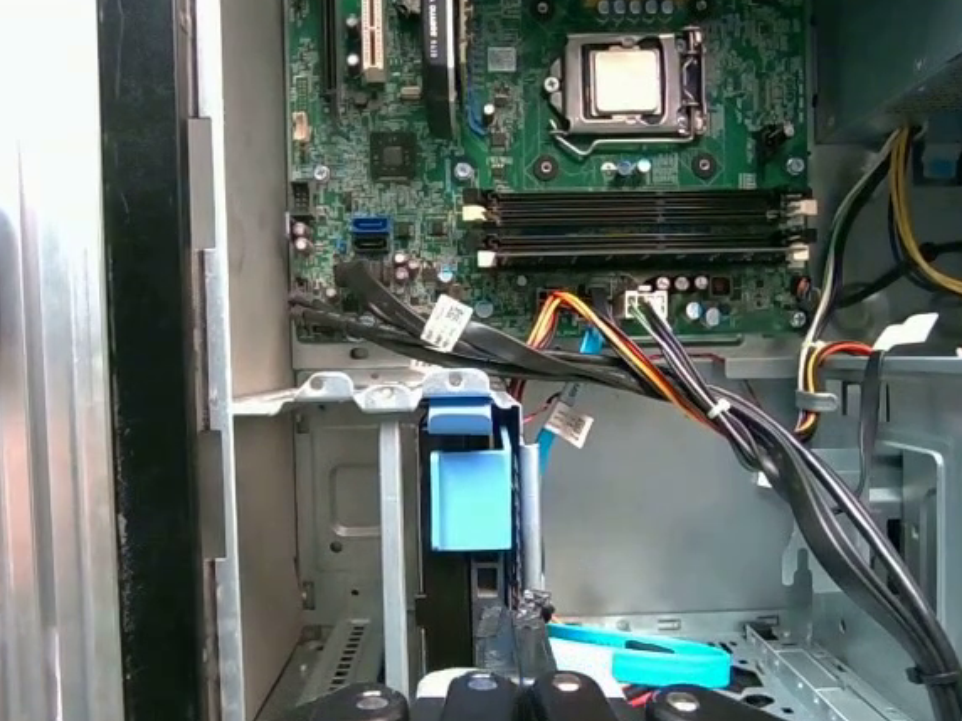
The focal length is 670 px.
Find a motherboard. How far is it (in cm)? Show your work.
Pixel: (513, 133)
Opposite edges: (290, 152), (806, 152)
Size in pixels = 806 - 290 = 516 px
Actual size ~ 24.4 cm
Depth = focal length * actual size / size in pixels = 670 * 24.4 / 516 = 31.7 cm
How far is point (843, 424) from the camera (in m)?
0.282
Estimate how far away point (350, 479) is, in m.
0.329
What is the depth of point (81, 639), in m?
0.334
